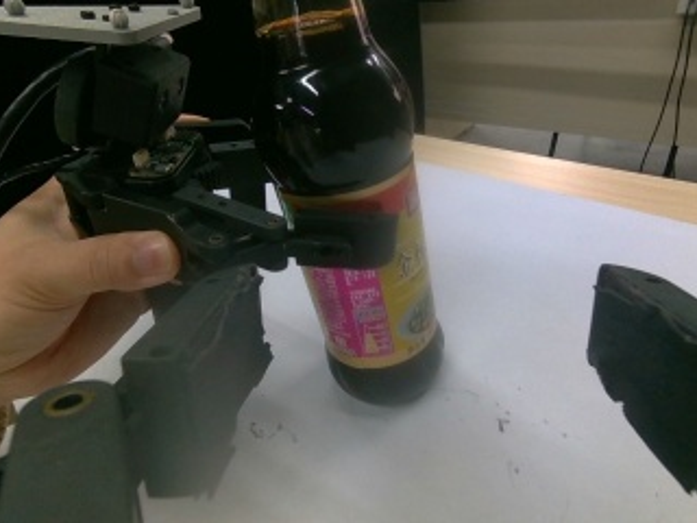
### Which is further into the scene, pixel (643, 247) or pixel (329, 334)?
pixel (643, 247)

### Give me the range from the camera to the label at pixel (380, 310).
~208 mm

### Tell me the distance from the camera to pixel (445, 195).
~425 mm

### Is pixel (99, 62) set back farther from the camera than pixel (506, 367)?
no

